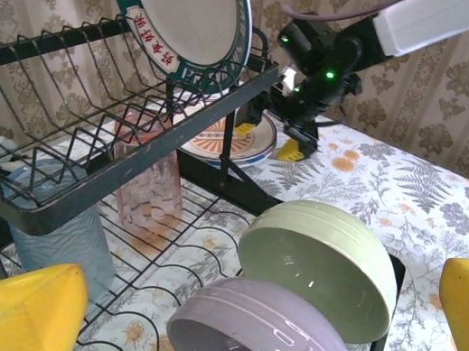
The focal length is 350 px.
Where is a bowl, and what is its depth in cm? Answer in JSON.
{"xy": [322, 237], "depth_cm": 28.2}
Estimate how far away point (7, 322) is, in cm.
6.7
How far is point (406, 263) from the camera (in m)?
0.48
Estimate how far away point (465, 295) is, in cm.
8.2
